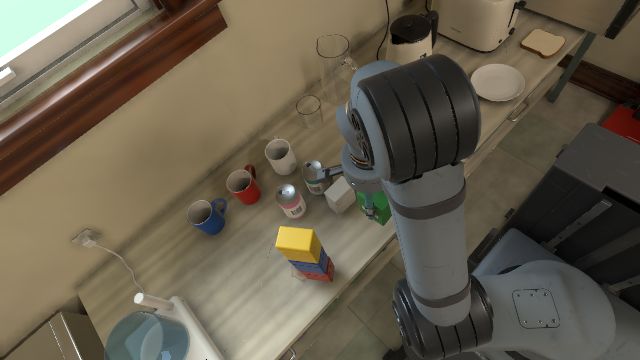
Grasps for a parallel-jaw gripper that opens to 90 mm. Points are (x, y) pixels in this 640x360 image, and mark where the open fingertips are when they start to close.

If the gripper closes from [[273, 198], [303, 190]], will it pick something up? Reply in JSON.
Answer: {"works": true}

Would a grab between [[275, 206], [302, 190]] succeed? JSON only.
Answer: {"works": true}

